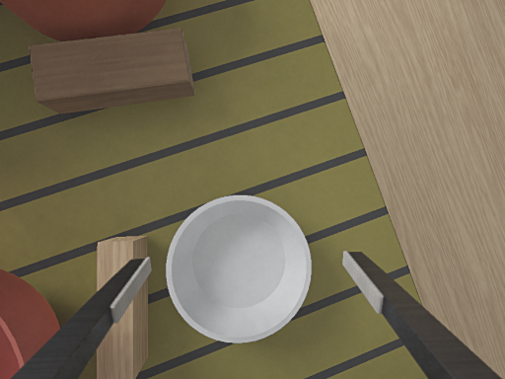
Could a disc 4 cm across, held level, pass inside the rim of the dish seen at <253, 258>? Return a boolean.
True
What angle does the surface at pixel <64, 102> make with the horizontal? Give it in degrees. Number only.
89
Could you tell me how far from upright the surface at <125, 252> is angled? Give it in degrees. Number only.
90
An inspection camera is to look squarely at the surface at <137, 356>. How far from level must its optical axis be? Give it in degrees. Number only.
1
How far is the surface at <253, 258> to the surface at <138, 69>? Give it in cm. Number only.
13
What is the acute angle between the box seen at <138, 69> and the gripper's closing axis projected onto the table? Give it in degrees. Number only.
8
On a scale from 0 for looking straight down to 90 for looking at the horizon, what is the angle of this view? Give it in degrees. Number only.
5
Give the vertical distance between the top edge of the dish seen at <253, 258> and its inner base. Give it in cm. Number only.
2
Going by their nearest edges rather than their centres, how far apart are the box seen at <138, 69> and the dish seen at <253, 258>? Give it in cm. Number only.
7
